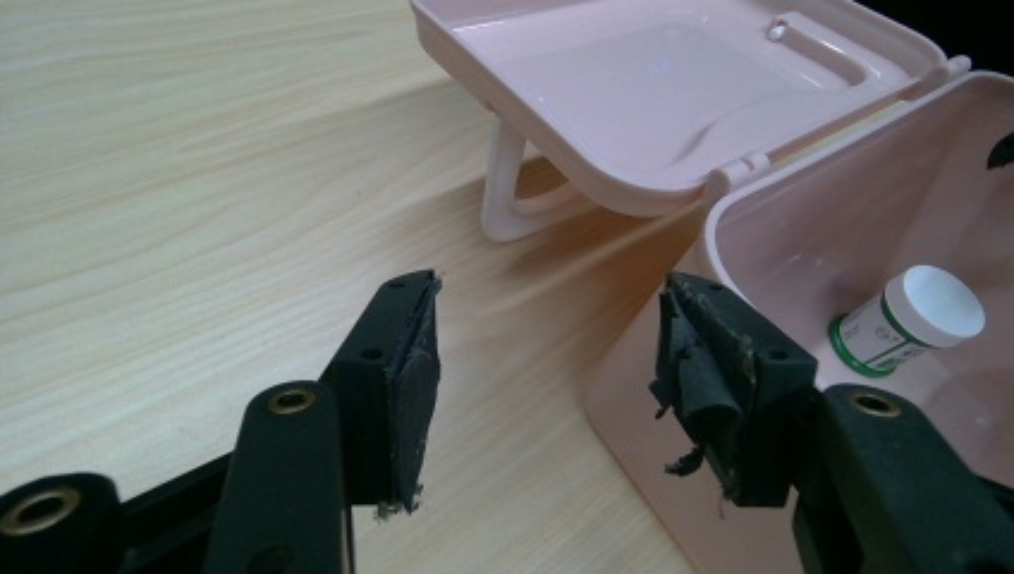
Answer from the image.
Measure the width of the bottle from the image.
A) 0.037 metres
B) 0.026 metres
A) 0.037 metres
